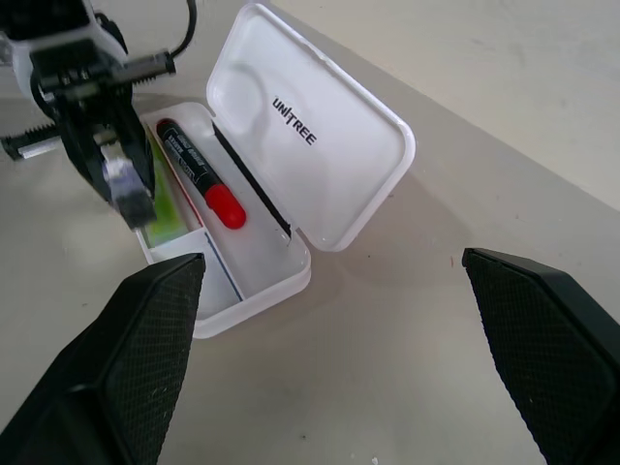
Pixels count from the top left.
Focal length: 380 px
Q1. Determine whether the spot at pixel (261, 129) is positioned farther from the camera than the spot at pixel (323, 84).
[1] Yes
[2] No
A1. 1

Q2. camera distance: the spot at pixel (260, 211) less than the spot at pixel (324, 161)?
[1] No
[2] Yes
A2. 1

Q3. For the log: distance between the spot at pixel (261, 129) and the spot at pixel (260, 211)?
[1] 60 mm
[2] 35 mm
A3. 1

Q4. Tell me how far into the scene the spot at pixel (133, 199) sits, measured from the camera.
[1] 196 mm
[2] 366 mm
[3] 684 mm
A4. 1

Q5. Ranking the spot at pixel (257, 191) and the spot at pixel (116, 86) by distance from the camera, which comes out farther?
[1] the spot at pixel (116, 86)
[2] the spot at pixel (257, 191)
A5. 2

